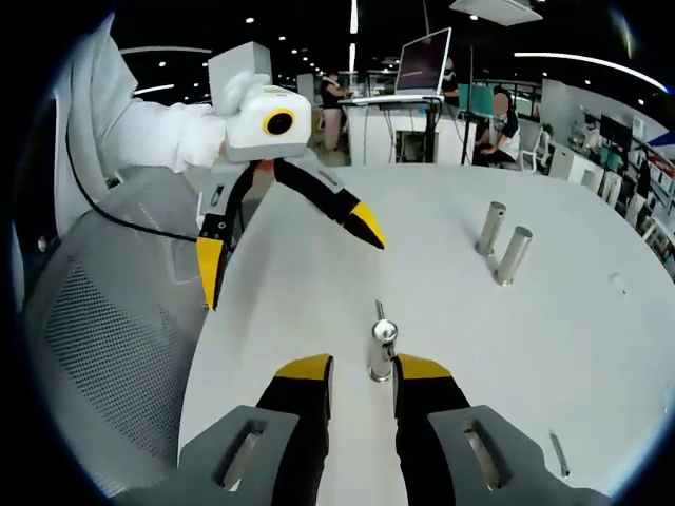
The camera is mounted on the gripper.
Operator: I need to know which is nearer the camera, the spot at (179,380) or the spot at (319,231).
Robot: I'd say the spot at (179,380).
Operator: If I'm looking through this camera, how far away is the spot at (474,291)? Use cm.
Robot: The depth is 19.7 cm.
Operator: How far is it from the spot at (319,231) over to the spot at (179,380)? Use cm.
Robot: I get 25.6 cm.
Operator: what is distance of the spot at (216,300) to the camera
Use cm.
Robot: Maybe 13.1 cm.
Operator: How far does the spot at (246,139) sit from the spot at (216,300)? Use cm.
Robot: The distance is about 12.6 cm.
